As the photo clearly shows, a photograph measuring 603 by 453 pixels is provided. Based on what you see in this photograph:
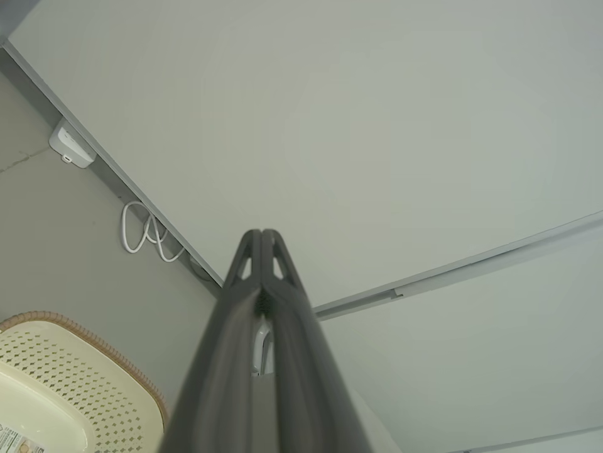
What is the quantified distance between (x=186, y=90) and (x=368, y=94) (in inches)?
13.84

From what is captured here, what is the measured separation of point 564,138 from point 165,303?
952 millimetres

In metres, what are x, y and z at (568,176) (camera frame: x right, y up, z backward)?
(0.578, 0.109, -0.696)

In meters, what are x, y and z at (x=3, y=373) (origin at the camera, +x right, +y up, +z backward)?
(-0.419, -0.210, -0.379)

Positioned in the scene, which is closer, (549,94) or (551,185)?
(549,94)

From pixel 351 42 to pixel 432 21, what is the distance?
0.14 m

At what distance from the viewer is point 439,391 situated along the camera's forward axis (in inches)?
47.46

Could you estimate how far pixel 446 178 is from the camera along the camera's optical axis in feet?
2.29

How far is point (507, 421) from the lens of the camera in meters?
1.35

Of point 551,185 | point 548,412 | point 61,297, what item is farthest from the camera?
point 548,412

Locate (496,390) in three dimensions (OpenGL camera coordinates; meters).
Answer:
(0.729, -0.614, -1.206)

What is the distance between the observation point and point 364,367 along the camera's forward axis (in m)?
1.12

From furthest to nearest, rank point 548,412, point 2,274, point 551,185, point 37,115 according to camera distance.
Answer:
point 548,412
point 551,185
point 37,115
point 2,274

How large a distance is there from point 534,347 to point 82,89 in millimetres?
1453

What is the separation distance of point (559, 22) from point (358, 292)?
2.330ft

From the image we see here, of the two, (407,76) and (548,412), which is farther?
(548,412)

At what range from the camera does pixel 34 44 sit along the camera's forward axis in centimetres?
50.3

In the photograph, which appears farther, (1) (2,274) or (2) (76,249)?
(2) (76,249)

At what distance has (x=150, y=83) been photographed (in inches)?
21.88

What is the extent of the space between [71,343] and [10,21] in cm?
58.3

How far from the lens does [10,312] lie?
423 millimetres

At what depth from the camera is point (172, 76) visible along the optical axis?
0.55m

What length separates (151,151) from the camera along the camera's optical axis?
0.64 m
